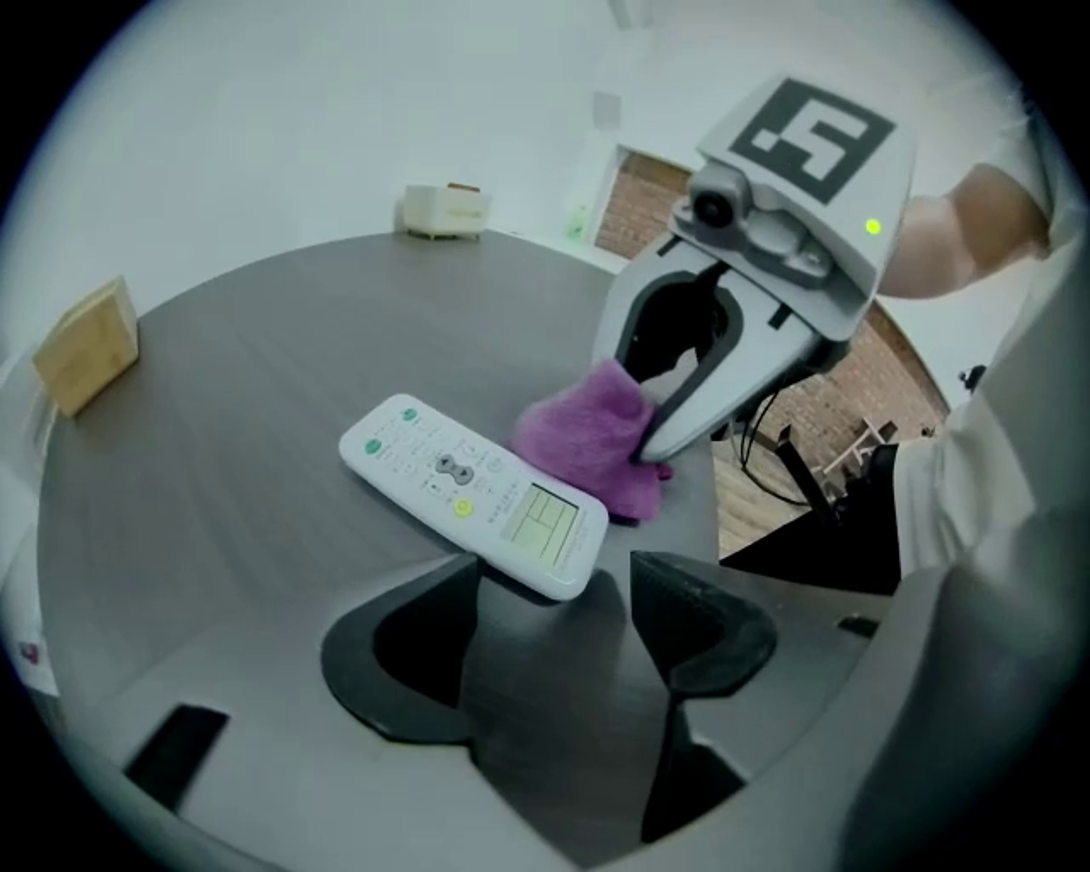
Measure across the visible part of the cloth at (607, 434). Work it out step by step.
Actual size ≈ 5.1 cm
Endpoints: (574, 485), (640, 386)
Size in pixels = sqrt((640 - 574)^2 + (485 - 386)^2) = 119 px
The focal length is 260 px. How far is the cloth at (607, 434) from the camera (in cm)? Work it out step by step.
Distance = focal length * actual size / size in pixels = 260 * 5.1 / 119 = 11.1 cm
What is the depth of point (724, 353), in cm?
9.4
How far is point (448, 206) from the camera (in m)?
0.482
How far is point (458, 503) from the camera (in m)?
0.100
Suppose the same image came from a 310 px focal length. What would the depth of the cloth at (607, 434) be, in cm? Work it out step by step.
Distance = focal length * actual size / size in pixels = 310 * 5.1 / 119 = 13.3 cm
